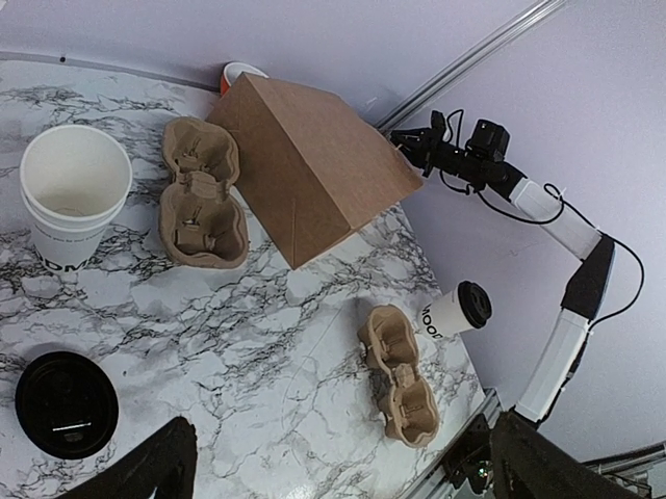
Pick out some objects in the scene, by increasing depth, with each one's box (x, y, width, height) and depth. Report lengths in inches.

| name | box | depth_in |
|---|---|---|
| black plastic lid | [16, 351, 103, 108] | 8.4 |
| white paper cup | [20, 125, 112, 148] | 9.3 |
| cardboard cup holder | [159, 117, 90, 152] | 15.8 |
| cardboard cup holder | [358, 306, 81, 142] | 19.3 |
| orange paper cup | [221, 62, 47, 34] | 20.4 |
| white cup with black lid | [418, 281, 74, 59] | 22.1 |
| black plastic lid | [458, 281, 34, 48] | 22.2 |

